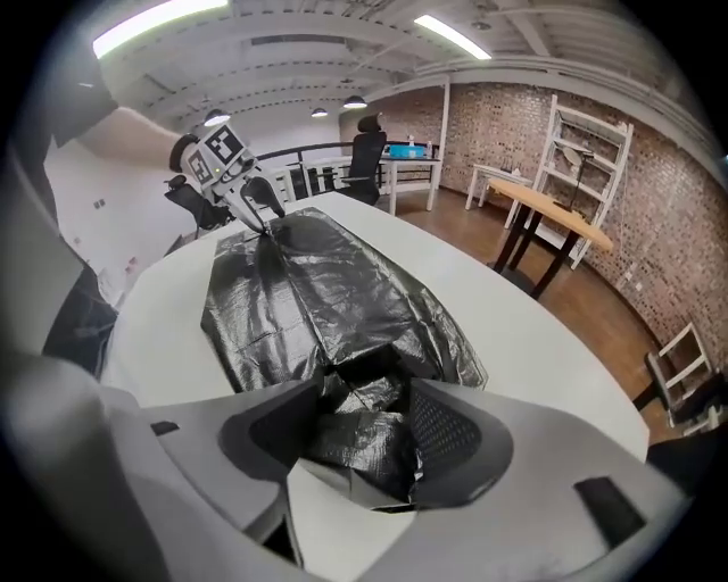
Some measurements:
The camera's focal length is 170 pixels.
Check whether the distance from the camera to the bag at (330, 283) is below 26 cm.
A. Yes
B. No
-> A
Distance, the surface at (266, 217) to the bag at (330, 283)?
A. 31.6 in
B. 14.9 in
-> B
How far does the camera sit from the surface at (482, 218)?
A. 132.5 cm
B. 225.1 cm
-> B
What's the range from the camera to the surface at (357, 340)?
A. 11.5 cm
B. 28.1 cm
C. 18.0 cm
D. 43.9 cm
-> A
